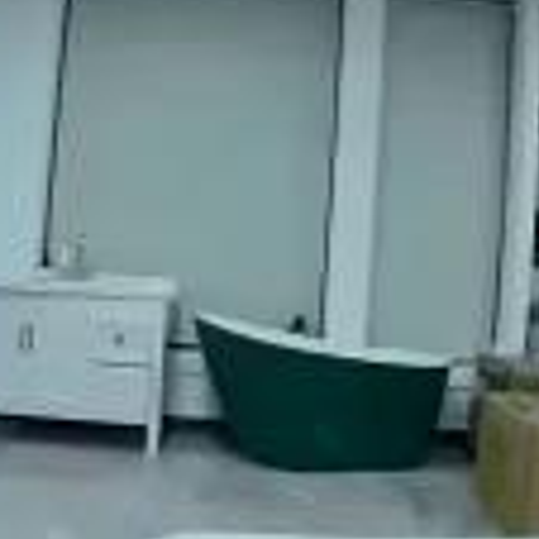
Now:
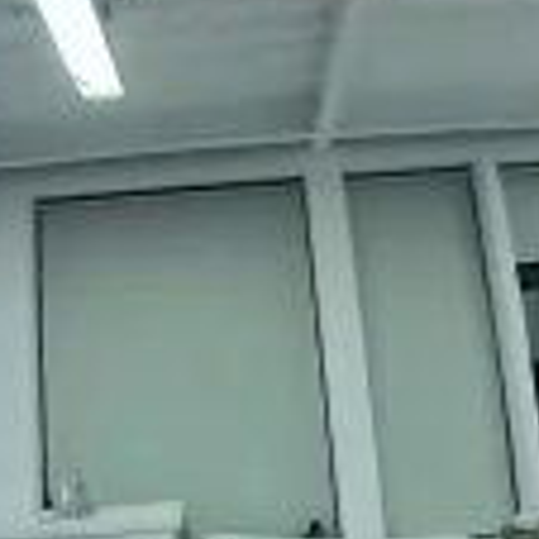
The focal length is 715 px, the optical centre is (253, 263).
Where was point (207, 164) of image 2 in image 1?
out of view
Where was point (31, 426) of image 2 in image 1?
[39, 186]
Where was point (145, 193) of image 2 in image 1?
out of view
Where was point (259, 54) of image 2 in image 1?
out of view
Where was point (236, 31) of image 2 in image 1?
out of view
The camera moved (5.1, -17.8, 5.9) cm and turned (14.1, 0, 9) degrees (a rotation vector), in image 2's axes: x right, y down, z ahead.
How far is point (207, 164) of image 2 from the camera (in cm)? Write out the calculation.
Match in image 1: out of view, so can't triangulate
Depth ≈ 399.8 cm
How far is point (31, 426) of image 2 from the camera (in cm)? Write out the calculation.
Match in image 1: (39, 186)
Lens distortion: too large to triangulate
Depth ≈ 359.4 cm
